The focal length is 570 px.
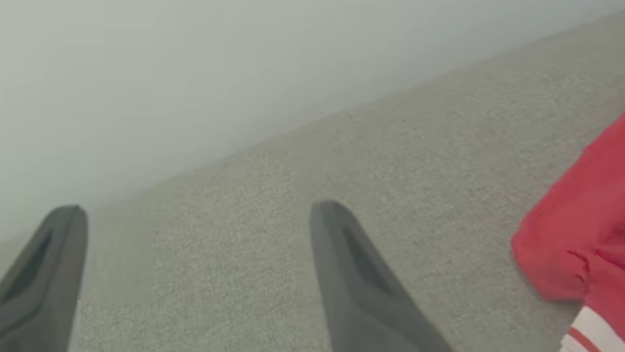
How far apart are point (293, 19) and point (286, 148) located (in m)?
0.198

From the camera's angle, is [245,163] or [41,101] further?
[41,101]

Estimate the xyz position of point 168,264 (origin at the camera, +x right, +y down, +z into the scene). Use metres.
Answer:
(-0.093, 0.057, 0.354)

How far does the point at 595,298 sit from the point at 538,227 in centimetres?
4.6

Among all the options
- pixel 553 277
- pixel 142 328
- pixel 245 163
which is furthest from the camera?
pixel 245 163

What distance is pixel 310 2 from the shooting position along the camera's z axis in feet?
1.899

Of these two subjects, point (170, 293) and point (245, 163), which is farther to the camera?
point (245, 163)

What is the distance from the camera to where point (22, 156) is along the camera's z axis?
58.0 centimetres

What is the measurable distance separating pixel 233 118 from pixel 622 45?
0.361 m

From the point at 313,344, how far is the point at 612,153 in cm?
17.2

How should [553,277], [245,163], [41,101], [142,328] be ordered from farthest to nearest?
1. [41,101]
2. [245,163]
3. [142,328]
4. [553,277]

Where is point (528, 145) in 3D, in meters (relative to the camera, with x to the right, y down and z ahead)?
(0.126, -0.019, 0.358)

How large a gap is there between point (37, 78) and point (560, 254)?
493 millimetres

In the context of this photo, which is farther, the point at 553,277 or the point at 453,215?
the point at 453,215

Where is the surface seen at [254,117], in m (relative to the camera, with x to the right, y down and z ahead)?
(-0.066, -0.066, 0.629)

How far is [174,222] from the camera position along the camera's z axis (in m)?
0.391

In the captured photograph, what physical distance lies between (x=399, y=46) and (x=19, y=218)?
474 millimetres

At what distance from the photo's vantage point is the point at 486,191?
334 mm

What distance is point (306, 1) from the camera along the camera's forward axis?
0.576 meters

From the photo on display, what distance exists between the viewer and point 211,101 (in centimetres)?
60.6

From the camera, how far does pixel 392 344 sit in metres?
0.075

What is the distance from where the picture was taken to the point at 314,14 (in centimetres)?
58.5

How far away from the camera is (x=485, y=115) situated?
400 millimetres
